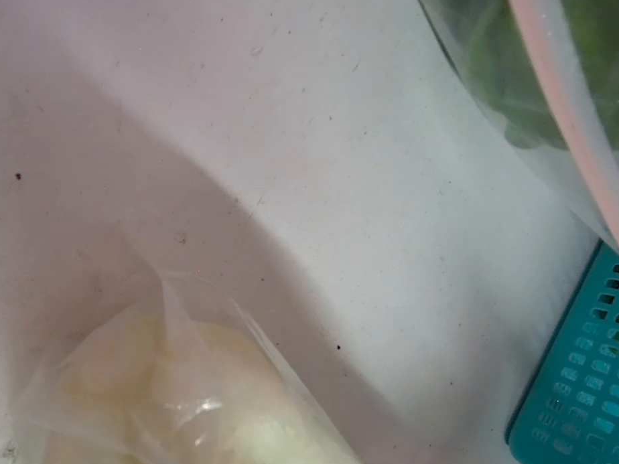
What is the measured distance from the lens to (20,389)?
11.5cm

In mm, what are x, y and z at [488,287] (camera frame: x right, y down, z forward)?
(97, 31, 299)

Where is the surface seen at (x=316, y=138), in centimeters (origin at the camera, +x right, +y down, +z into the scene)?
(0.1, -3.3, 17.8)

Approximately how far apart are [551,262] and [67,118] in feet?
1.065

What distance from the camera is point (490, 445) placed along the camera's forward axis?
0.352 m

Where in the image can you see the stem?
[232, 415]

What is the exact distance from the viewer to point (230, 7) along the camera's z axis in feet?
0.468

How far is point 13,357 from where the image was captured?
0.367 ft

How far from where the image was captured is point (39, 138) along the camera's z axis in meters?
0.107

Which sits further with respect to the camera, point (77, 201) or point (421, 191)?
point (421, 191)

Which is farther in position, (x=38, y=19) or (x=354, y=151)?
(x=354, y=151)

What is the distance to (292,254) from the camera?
0.593 feet

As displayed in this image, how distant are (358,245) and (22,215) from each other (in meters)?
0.138

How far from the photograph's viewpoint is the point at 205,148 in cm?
14.5

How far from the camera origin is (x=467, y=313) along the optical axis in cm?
28.8

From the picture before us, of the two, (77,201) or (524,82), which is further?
(524,82)

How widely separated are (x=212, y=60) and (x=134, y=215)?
0.052 m
